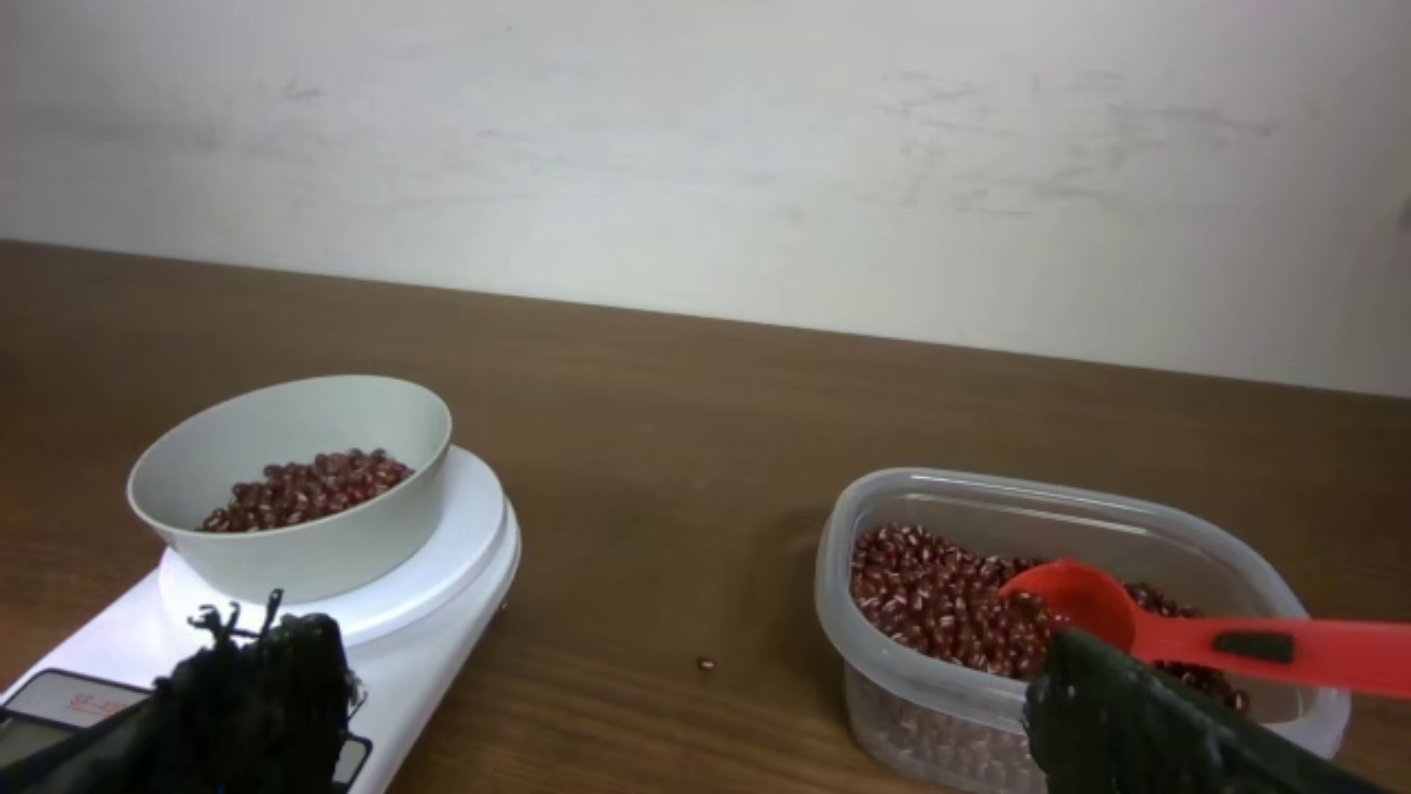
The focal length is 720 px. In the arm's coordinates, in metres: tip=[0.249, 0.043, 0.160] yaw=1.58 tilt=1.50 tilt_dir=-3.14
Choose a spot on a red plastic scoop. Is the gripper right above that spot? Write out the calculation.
Red plastic scoop: pixel (1339, 653)
Spot straight below the gripper: below the image
Offset right in the image ≈ 0.185 m
Offset up in the image ≈ 0.078 m
Image right, in the arm's axes = (cos(yaw), sin(yaw)) = (cos(1.58), sin(1.58)) = (-0.009, 1.000)
Image up, in the arm's axes = (-sin(yaw), cos(yaw)) = (-1.000, -0.009)
Move = offset right * image right + offset up * image up = 0.185 * (-0.009, 1.000) + 0.078 * (-1.000, -0.009) = (-0.080, 0.184) m
Target = tip + move = (0.249, 0.043) + (-0.080, 0.184) = (0.169, 0.227) m
Length of the move = sqrt((-0.080)^2 + 0.184^2) = 0.201 m
Lined up (within 0.02 m)? 0.201 >= 0.02, so no
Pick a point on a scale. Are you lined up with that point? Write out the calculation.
Scale: pixel (413, 618)
Spot straight below the gripper: below the image
Offset right in the image ≈ -0.114 m
Offset up in the image ≈ 0.143 m
Image right, in the arm's axes = (cos(yaw), sin(yaw)) = (cos(1.58), sin(1.58)) = (-0.009, 1.000)
Image up, in the arm's axes = (-sin(yaw), cos(yaw)) = (-1.000, -0.009)
Move = offset right * image right + offset up * image up = -0.114 * (-0.009, 1.000) + 0.143 * (-1.000, -0.009) = (-0.142, -0.115) m
Target = tip + move = (0.249, 0.043) + (-0.142, -0.115) = (0.107, -0.072) m
Length of the move = sqrt((-0.142)^2 + (-0.115)^2) = 0.183 m
Lined up (within 0.02 m)? 0.183 >= 0.02, so no
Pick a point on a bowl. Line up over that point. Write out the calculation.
Bowl: pixel (296, 420)
Spot straight below the gripper: below the image
Offset right in the image ≈ -0.194 m
Offset up in the image ≈ 0.229 m
Image right, in the arm's axes = (cos(yaw), sin(yaw)) = (cos(1.58), sin(1.58)) = (-0.009, 1.000)
Image up, in the arm's axes = (-sin(yaw), cos(yaw)) = (-1.000, -0.009)
Move = offset right * image right + offset up * image up = -0.194 * (-0.009, 1.000) + 0.229 * (-1.000, -0.009) = (-0.227, -0.196) m
Target = tip + move = (0.249, 0.043) + (-0.227, -0.196) = (0.022, -0.153) m
Length of the move = sqrt((-0.227)^2 + (-0.196)^2) = 0.300 m
Lined up before the move (within 0.02 m)? 0.300 >= 0.02, so no
